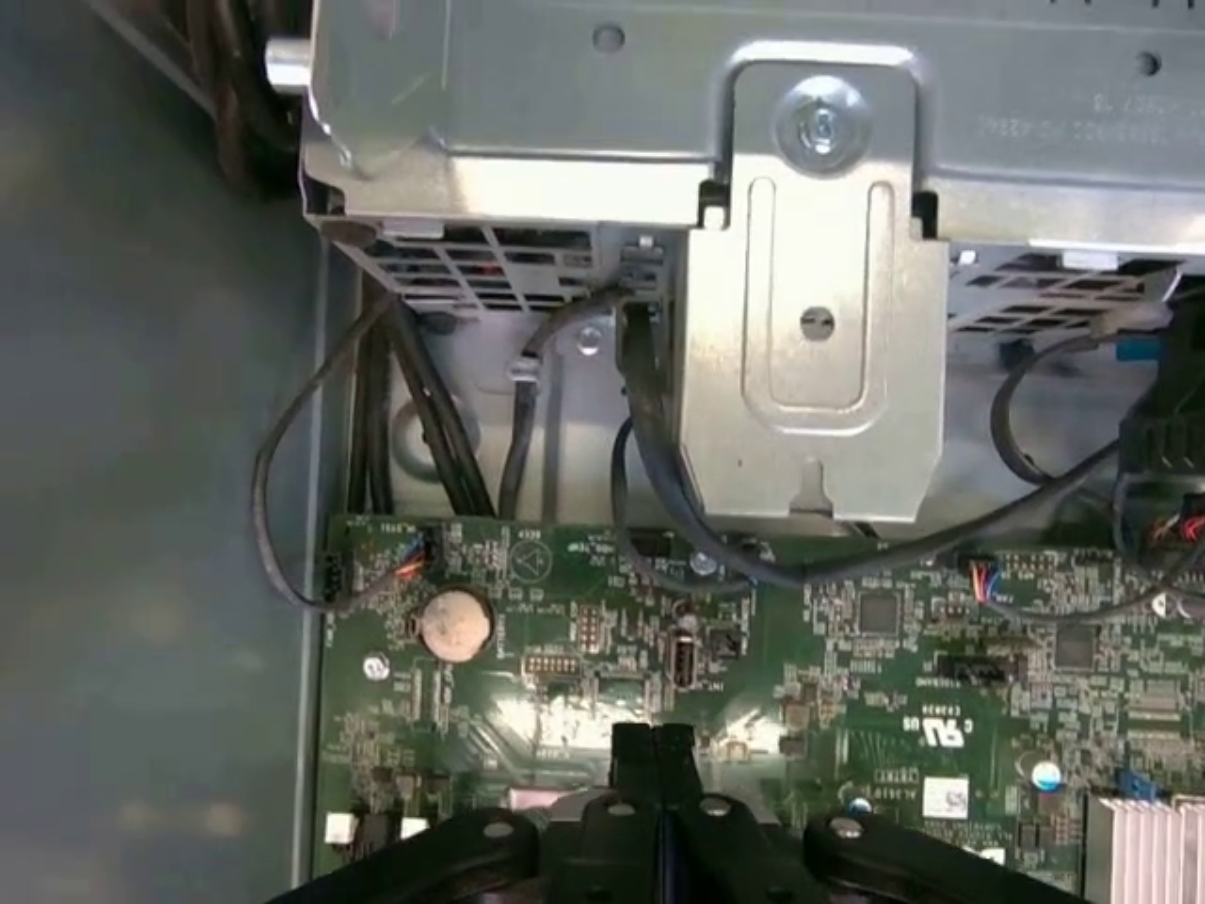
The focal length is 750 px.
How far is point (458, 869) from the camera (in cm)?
9.4
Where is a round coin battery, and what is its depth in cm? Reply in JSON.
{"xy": [456, 620], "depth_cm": 21.2}
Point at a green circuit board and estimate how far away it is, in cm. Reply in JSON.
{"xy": [906, 641], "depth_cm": 21.7}
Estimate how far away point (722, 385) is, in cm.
13.6
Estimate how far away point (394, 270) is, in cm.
18.2
